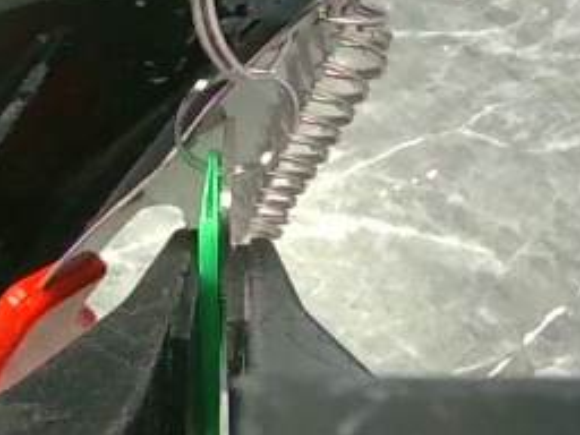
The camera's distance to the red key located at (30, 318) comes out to 14 centimetres.
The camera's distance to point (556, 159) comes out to 51 centimetres.
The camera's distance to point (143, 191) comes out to 14 centimetres.
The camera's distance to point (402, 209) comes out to 50 centimetres.
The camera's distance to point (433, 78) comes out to 54 centimetres.
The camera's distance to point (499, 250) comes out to 49 centimetres.
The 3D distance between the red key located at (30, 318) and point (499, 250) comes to 39 centimetres.
